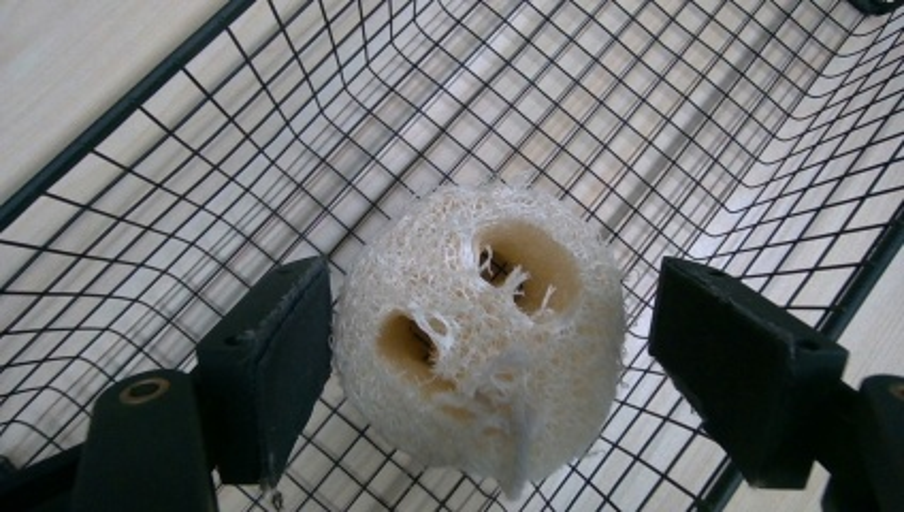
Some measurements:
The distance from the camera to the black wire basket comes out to 19.5cm.
